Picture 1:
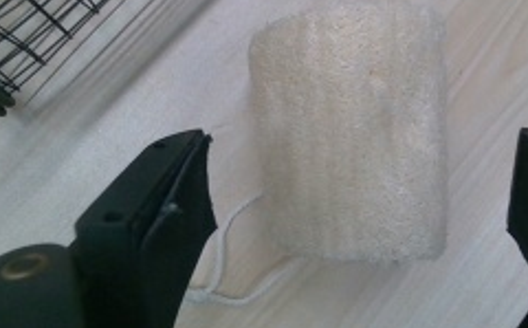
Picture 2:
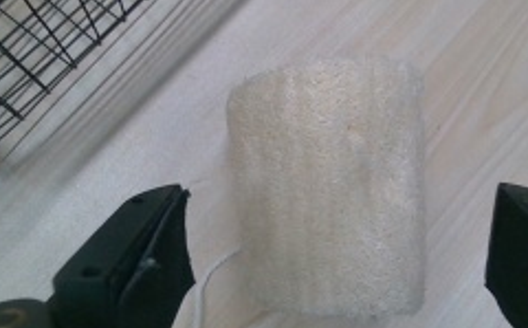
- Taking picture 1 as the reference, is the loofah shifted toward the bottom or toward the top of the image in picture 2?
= toward the bottom
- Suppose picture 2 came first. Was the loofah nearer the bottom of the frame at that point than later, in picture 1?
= yes
